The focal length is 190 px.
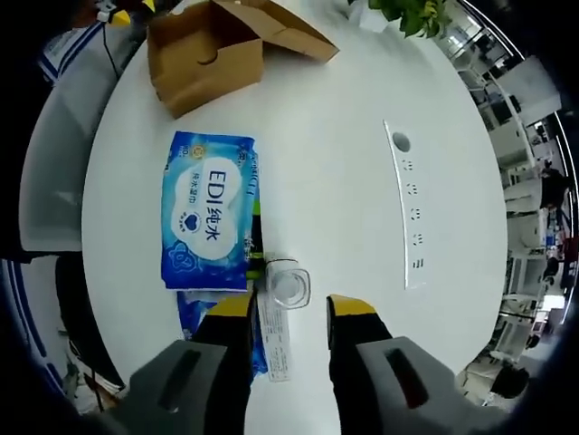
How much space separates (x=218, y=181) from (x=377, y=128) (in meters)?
0.265

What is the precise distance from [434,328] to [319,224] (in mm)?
342

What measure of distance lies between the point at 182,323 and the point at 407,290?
0.328 m

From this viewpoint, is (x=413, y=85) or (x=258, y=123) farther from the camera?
(x=413, y=85)

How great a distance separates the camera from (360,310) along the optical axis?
84mm

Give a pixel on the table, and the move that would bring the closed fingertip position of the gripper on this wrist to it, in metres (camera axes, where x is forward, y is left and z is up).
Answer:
[362,208], offset (0.128, -0.090, 0.062)

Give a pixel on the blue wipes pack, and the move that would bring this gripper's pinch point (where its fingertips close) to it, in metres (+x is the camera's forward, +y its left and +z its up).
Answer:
(206, 221), offset (0.057, 0.098, 0.047)

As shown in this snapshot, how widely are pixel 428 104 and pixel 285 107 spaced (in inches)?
14.19

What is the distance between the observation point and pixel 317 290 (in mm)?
235

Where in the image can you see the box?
(206, 50)

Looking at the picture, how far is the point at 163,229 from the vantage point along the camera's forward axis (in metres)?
0.175

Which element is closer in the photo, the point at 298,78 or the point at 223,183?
the point at 223,183

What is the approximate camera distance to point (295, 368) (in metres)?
0.217

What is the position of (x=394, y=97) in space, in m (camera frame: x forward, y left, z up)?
(0.296, -0.215, 0.239)

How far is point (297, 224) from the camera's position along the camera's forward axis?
0.241m

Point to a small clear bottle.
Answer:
(288, 285)

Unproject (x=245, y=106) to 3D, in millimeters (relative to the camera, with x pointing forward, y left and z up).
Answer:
(251, 67, 162)

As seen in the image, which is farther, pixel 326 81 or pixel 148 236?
pixel 326 81

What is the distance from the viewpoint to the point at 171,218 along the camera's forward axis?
177 mm

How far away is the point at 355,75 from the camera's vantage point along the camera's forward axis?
0.947 ft

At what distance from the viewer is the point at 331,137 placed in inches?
10.32
